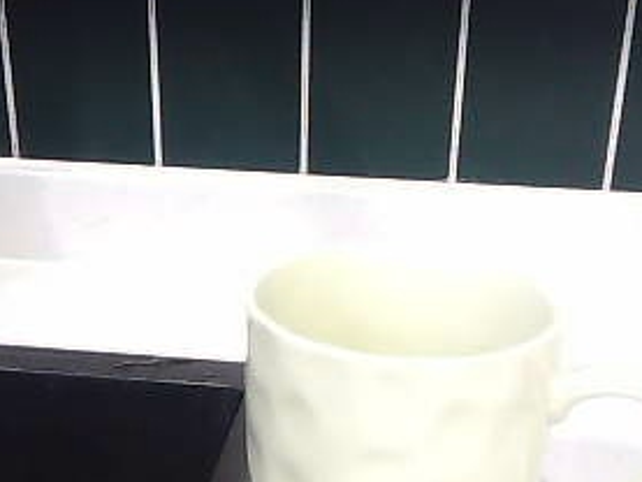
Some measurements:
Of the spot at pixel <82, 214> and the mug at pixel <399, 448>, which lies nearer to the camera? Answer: The mug at pixel <399, 448>.
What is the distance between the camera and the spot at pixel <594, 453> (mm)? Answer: 401 mm.
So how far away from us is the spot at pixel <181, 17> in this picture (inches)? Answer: 21.2 in.
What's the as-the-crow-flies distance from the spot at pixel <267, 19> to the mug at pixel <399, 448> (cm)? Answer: 31.8 cm.
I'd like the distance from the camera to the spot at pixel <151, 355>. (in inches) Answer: 18.5 in.
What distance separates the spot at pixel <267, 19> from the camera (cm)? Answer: 53.6 cm.
